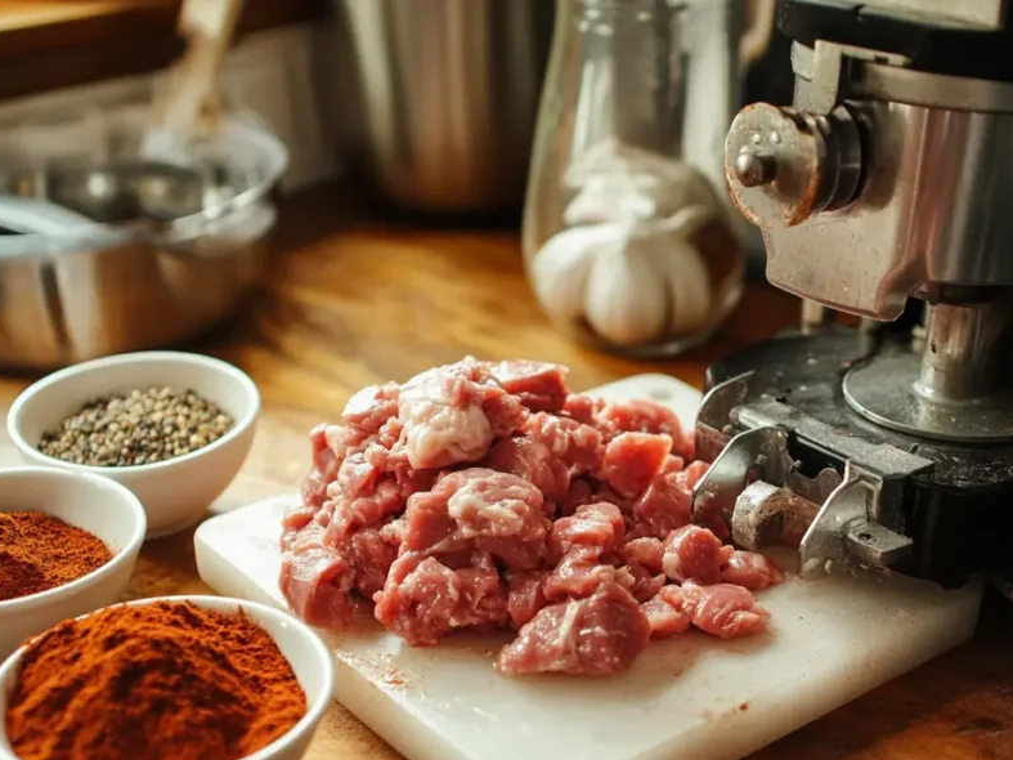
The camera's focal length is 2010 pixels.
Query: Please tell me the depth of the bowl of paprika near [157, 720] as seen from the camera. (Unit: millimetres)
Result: 586
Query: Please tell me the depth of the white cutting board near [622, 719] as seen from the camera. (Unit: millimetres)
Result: 637
